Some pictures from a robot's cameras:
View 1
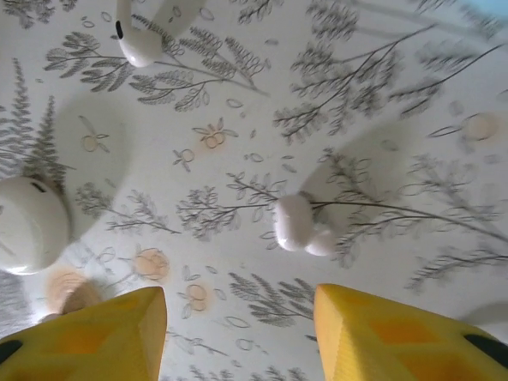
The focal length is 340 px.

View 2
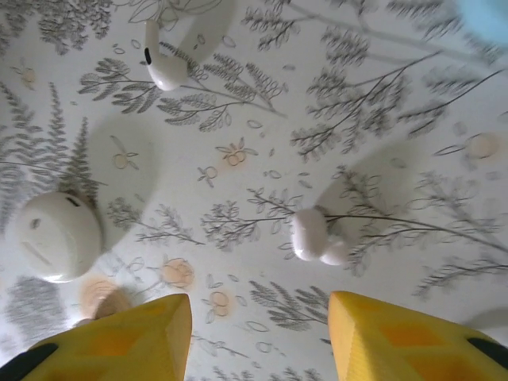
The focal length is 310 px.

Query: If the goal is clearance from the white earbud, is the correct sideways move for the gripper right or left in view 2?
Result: Right.
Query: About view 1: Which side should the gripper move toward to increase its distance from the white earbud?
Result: Right.
